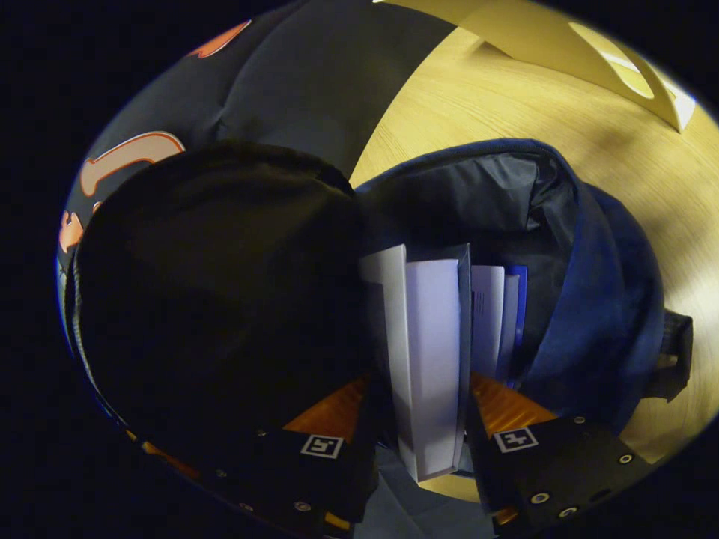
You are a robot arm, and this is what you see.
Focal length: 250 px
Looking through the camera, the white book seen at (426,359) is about 0.088 m away.
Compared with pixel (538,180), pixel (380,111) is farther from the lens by 0.295 m.
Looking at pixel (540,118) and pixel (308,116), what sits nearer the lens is pixel (540,118).
